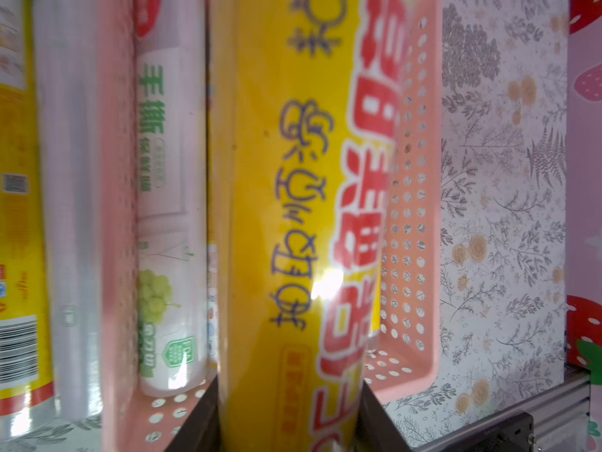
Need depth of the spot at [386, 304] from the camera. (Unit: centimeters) ~27.8 centimeters.
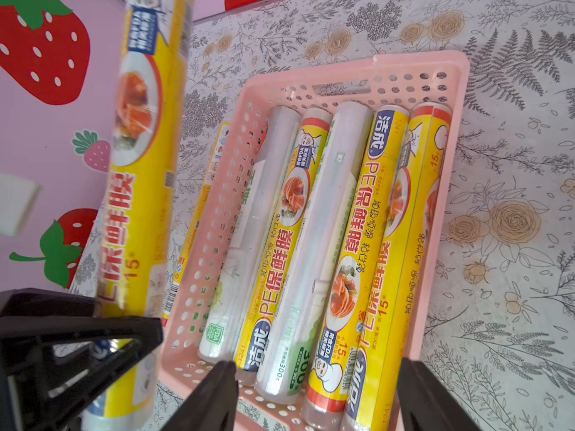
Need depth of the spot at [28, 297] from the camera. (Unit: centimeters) ~19.3 centimeters.
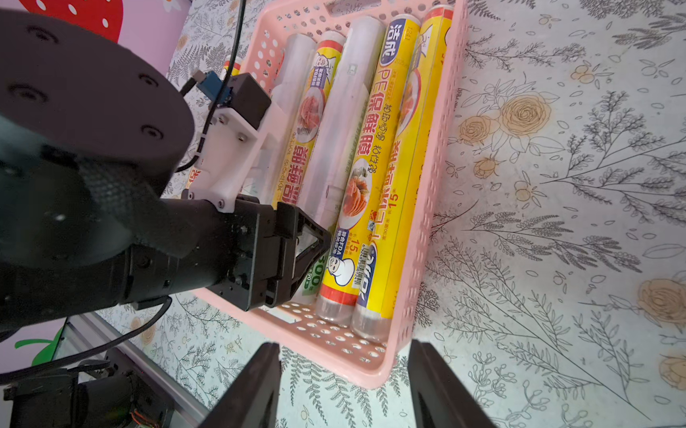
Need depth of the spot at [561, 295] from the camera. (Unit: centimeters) ~20.5 centimeters.
